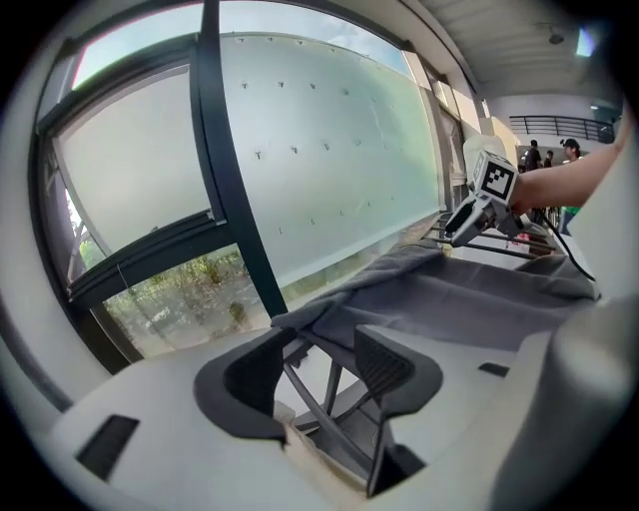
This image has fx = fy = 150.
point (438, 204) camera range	121.4 centimeters
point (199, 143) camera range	32.5 centimeters
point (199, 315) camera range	53.4 centimeters
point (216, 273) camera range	52.9 centimeters
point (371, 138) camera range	69.6 centimeters
